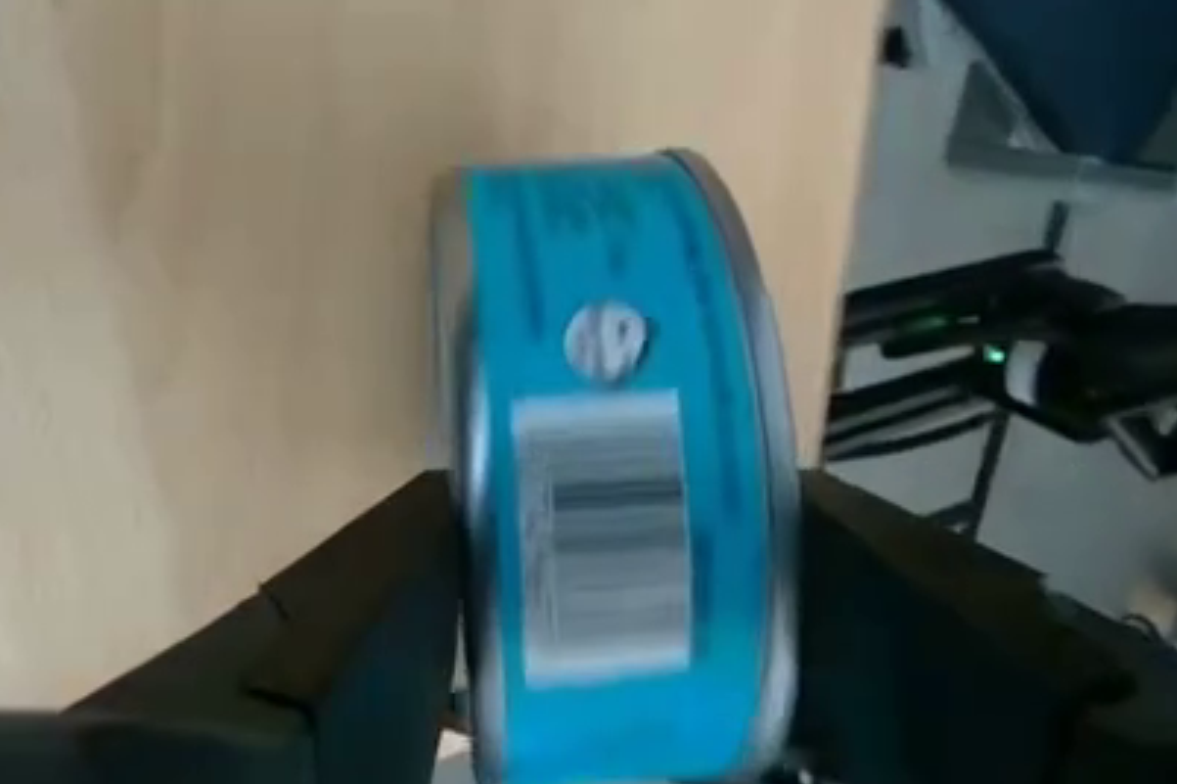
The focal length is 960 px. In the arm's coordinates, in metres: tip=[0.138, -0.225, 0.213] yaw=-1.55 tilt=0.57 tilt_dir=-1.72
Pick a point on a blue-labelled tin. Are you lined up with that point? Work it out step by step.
Blue-labelled tin: at (606, 339)
Going straight down, the gripper lands at: (621, 528)
Error right in the image: about -0.004 m
Error up in the image: about 0.025 m
Image right, in the arm's axes = (cos(yaw), sin(yaw)) = (cos(-1.55), sin(-1.55)) = (0.021, -1.000)
Image up, in the arm's axes = (-sin(yaw), cos(yaw)) = (1.000, 0.021)
Move = error right * image right + error up * image up = -0.004 * (0.021, -1.000) + 0.025 * (1.000, 0.021) = (0.025, 0.005) m
Goal = tip + move = (0.138, -0.225) + (0.025, 0.005) = (0.163, -0.220) m
Length of the move = sqrt(0.025^2 + 0.005^2) = 0.025 m
Lined up (within 0.02 m)? 0.025 >= 0.02, so no
